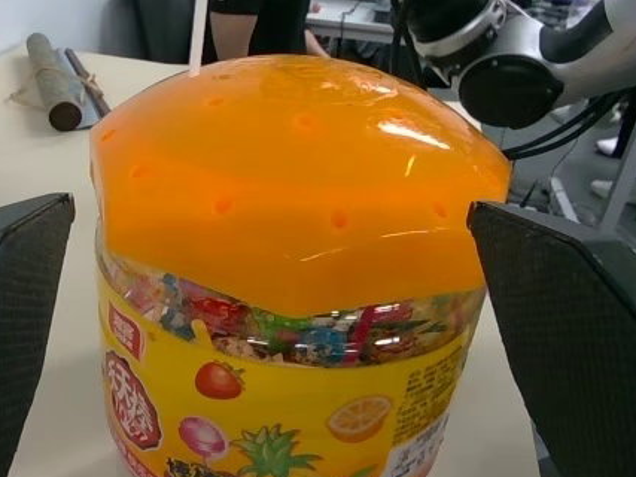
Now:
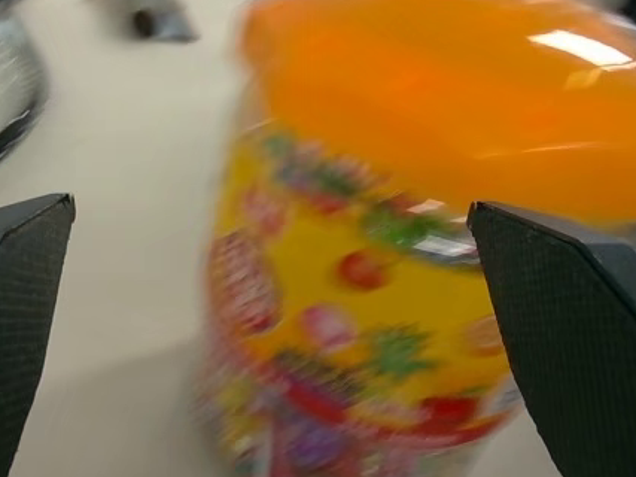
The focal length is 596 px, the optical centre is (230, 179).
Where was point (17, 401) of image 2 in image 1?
on the gripper
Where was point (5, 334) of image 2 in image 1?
on the gripper
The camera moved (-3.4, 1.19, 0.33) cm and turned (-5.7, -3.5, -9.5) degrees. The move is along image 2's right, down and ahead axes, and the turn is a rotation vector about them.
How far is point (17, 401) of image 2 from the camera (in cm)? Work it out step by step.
In image 1: it moves with the camera, so can't triangulate
Depth by eye ≈ 7.7 cm
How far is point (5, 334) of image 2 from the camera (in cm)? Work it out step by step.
In image 1: it moves with the camera, so can't triangulate
Depth by eye ≈ 7.2 cm
